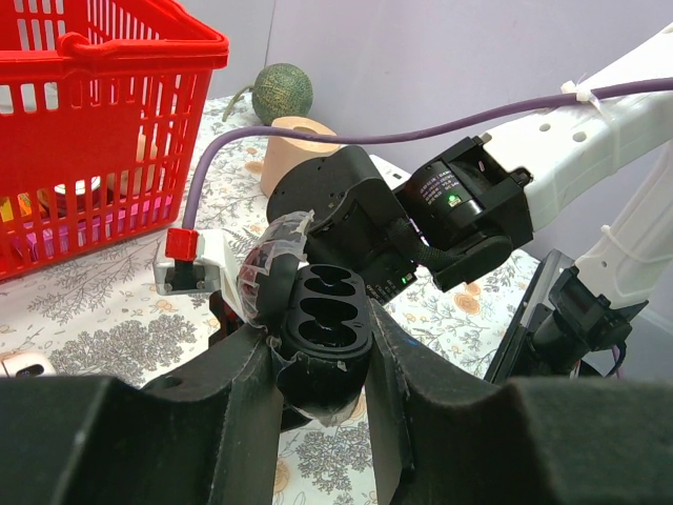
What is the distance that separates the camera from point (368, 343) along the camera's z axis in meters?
0.101

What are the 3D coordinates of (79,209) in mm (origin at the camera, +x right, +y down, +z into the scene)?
(-255, -47, 418)

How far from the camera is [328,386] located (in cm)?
9.7

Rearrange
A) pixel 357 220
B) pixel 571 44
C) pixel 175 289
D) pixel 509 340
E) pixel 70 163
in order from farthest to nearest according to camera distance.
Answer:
1. pixel 571 44
2. pixel 509 340
3. pixel 70 163
4. pixel 175 289
5. pixel 357 220

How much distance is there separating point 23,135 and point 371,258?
293 millimetres

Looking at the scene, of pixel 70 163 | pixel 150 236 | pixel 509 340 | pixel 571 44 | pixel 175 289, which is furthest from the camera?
pixel 571 44

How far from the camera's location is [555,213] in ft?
0.909

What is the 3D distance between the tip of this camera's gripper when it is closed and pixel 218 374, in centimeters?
7.3

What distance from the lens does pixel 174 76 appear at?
383mm

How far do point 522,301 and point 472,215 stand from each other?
0.445 m

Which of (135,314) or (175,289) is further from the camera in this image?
(135,314)

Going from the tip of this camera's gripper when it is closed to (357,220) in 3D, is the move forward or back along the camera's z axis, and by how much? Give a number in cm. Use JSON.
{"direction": "forward", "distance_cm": 8.6}

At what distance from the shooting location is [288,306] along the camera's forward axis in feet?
0.356

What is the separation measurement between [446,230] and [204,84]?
0.296 meters

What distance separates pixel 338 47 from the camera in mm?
842

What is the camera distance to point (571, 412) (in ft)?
0.108

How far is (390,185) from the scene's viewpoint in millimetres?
694

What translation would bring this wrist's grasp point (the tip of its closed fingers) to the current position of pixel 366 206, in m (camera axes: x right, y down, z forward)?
(0.023, -0.046, 0.084)

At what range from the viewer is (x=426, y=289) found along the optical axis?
591 millimetres

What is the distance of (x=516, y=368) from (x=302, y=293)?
491mm

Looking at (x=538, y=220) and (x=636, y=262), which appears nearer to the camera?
(x=538, y=220)

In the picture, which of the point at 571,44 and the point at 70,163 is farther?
the point at 571,44

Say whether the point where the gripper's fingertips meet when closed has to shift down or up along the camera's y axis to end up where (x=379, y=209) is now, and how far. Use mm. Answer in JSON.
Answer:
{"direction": "up", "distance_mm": 45}

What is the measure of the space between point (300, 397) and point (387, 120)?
32.20 inches

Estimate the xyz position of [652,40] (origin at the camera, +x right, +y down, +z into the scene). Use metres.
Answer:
(0.208, -0.138, 0.262)

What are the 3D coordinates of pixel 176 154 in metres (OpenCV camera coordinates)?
(-0.168, -0.113, 0.454)

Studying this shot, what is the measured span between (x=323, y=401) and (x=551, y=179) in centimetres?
22.2
